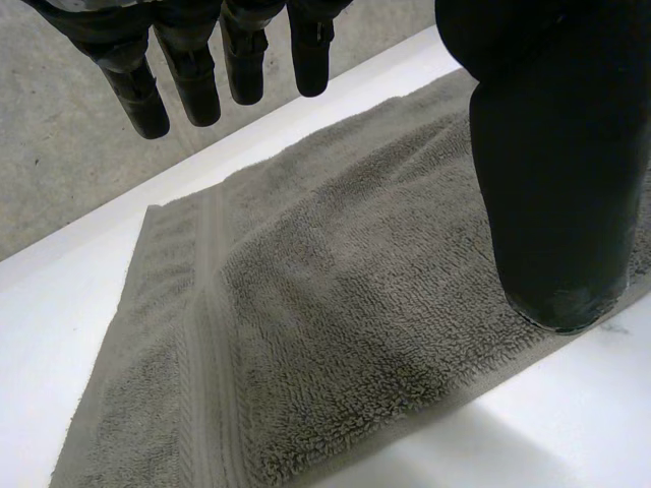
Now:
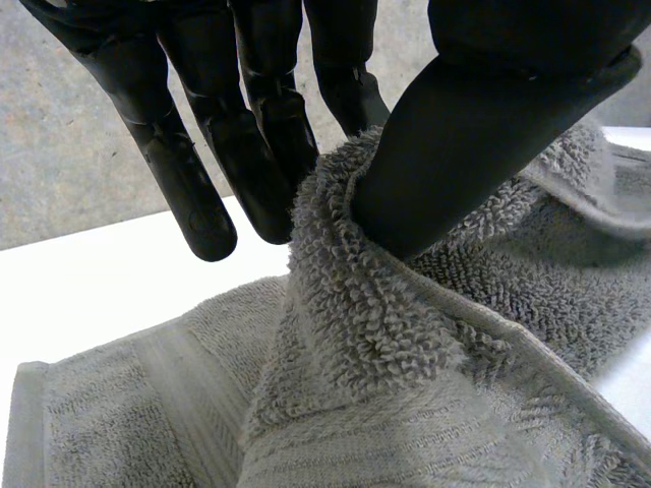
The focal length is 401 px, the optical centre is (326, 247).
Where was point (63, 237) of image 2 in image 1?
[17, 254]
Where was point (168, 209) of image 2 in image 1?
[109, 200]
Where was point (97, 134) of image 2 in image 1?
[12, 147]
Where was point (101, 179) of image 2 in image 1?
[33, 189]
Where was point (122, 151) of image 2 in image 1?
[44, 157]
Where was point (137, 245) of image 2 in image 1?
[92, 239]
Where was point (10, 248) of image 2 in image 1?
out of view
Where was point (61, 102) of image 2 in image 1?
out of view
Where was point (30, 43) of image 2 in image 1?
out of view
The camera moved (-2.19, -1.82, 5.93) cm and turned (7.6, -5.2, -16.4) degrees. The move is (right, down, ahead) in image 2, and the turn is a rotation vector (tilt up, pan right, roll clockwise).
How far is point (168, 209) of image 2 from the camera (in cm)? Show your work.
Match in image 1: (109, 200)
Lens distortion: small
Without the rotation = (109, 200) rotated by (-7.6, 5.2, 16.4) degrees = (170, 203)
Parallax in y = 203 - 209 = -6 px, too small to triangulate
Depth ≈ 62.4 cm
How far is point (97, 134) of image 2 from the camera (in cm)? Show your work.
Match in image 1: (12, 147)
Lens distortion: small
Without the rotation = (12, 147) rotated by (-7.6, 5.2, 16.4) degrees = (105, 134)
Parallax in x = 105 - 97 = 8 px, too small to triangulate
Depth ≈ 56.2 cm
